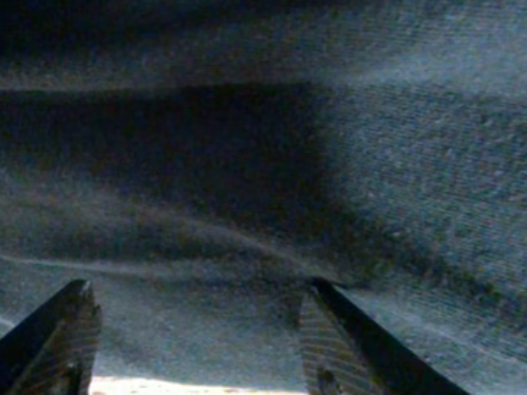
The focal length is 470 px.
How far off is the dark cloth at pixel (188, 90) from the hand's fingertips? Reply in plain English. Measured from the fingertips, the dark cloth is 4.4 cm away.
